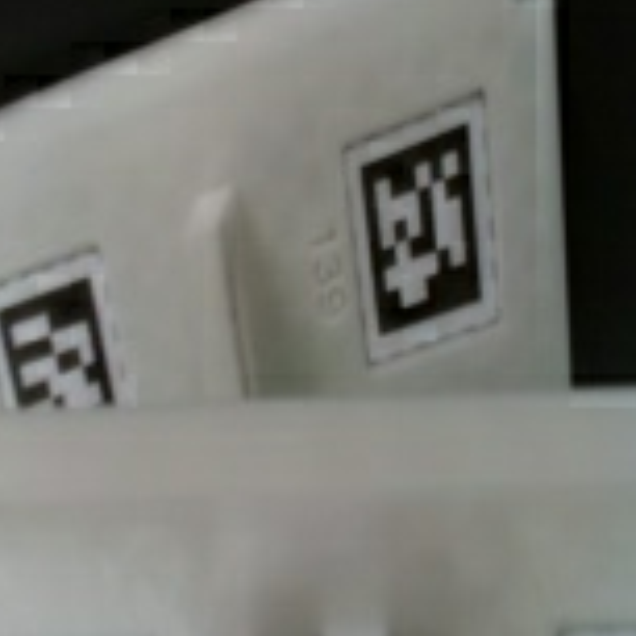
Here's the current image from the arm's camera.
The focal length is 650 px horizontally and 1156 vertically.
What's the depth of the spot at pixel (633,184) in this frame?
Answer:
5 inches.
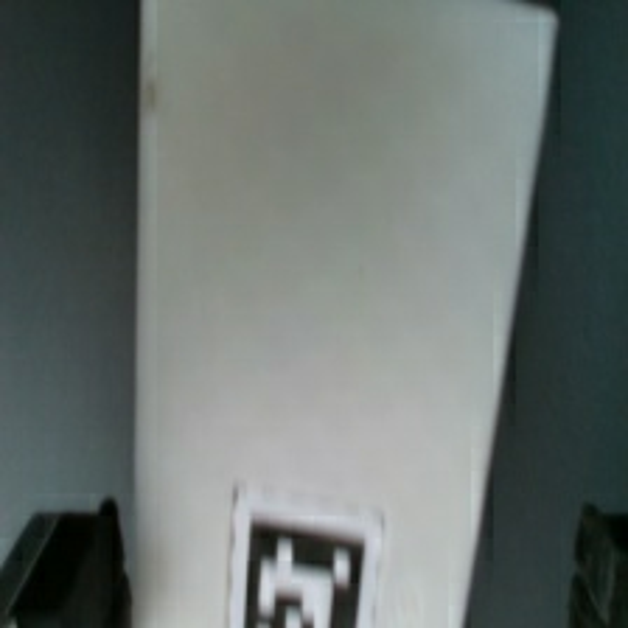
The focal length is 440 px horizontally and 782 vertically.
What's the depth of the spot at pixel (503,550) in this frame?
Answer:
4 inches.
